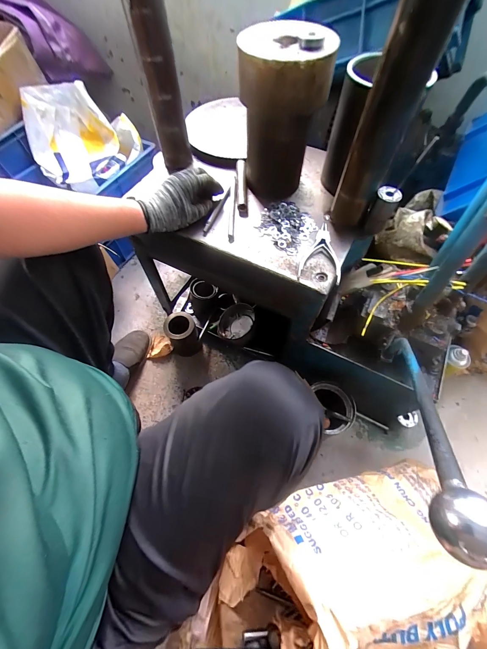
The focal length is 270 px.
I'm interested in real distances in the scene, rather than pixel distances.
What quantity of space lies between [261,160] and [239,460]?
1.942 ft

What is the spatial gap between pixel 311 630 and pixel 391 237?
706 mm

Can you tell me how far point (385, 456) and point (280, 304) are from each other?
0.536 metres

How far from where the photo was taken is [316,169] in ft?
1.967

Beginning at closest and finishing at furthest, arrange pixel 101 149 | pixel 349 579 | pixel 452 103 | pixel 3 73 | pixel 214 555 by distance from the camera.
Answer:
1. pixel 214 555
2. pixel 349 579
3. pixel 452 103
4. pixel 3 73
5. pixel 101 149

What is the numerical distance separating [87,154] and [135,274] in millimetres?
444

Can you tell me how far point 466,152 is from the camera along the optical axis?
2.018 feet

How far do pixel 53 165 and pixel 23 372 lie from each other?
93.8 cm

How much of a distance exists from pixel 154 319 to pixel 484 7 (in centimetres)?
104.2

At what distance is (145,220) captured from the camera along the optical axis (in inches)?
18.66

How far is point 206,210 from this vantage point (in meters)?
0.515

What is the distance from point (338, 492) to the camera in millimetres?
549

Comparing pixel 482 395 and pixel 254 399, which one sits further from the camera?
pixel 482 395

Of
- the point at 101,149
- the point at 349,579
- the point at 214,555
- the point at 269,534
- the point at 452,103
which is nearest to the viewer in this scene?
the point at 214,555

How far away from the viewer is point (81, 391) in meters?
0.319

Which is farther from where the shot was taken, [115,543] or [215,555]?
[215,555]

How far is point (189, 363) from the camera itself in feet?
2.802

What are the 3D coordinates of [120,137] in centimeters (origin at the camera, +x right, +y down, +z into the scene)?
(-41.9, -63.5, 93.2)

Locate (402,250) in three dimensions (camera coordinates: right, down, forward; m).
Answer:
(0.348, -0.162, 0.602)

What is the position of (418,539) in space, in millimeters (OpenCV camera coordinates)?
(298, 367, 469)

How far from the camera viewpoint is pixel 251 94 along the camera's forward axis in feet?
1.435

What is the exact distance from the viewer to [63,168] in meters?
0.905

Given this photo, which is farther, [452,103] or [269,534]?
[452,103]
